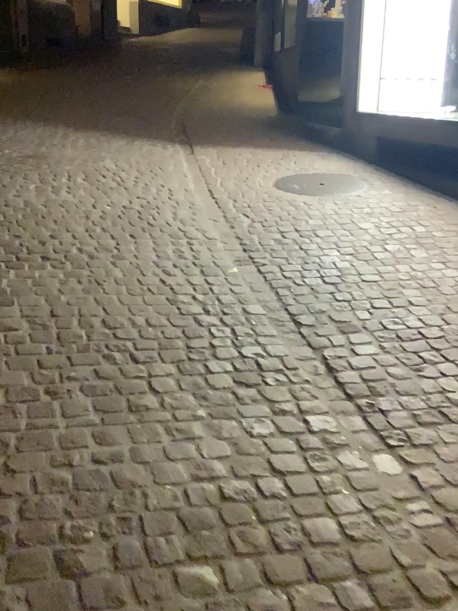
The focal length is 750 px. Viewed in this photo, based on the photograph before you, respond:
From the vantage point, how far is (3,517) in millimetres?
1875

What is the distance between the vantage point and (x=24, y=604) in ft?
5.35

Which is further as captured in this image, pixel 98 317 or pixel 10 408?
pixel 98 317

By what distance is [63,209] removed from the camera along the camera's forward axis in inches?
171

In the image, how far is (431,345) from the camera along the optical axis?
301cm

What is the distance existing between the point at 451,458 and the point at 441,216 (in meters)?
2.67

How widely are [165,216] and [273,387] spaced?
206cm

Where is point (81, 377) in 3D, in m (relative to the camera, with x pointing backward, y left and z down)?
(-2.58, 0.51, 0.24)

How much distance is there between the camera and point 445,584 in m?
1.81

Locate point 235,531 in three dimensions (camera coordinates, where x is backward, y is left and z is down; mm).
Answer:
(-1918, -15, 573)

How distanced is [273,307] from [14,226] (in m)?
1.55

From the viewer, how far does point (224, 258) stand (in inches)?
152

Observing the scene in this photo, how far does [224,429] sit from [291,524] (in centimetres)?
47

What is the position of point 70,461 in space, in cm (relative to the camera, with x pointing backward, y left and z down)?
(-212, 44, 44)

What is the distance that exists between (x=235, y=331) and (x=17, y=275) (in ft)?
3.41

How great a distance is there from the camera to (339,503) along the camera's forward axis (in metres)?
2.06

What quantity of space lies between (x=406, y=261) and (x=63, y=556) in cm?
263

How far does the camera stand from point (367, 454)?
2.30 meters

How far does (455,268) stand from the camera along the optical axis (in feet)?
12.5
